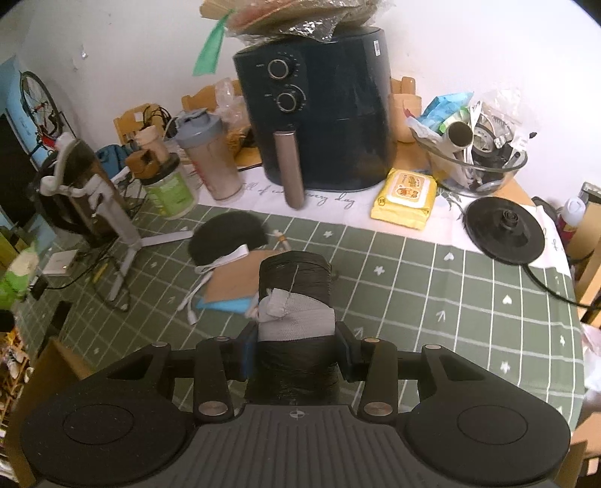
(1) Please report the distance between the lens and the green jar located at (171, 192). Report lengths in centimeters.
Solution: Approx. 51.7 centimeters.
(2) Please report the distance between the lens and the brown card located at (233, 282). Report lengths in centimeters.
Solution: Approx. 38.9 centimeters.
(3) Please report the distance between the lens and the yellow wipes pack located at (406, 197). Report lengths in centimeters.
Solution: Approx. 40.5 centimeters.
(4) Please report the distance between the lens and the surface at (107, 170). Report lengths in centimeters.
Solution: Approx. 106.3 centimeters.
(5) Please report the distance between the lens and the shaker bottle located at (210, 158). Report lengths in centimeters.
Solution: Approx. 47.2 centimeters.
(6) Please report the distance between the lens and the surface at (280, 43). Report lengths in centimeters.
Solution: Approx. 31.1 centimeters.
